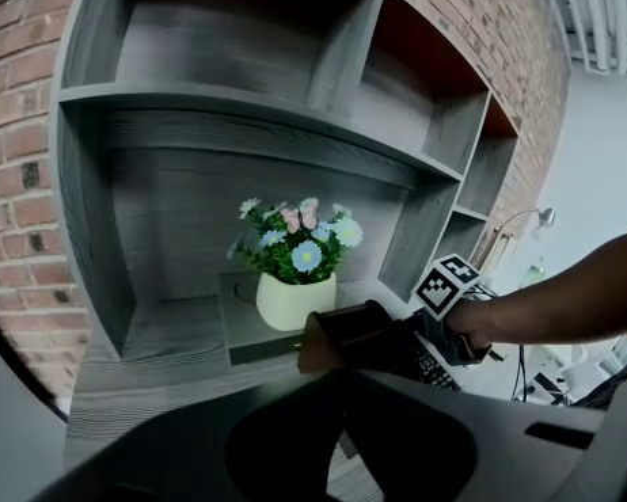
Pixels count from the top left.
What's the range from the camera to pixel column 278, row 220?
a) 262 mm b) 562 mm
a) 262 mm

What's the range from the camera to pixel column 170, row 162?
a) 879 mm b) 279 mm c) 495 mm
b) 279 mm

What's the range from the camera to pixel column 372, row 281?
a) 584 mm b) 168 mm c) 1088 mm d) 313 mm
a) 584 mm

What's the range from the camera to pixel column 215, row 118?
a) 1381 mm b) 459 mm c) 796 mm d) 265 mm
d) 265 mm

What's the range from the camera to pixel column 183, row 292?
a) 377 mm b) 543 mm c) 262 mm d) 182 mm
a) 377 mm

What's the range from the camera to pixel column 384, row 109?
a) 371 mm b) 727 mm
a) 371 mm

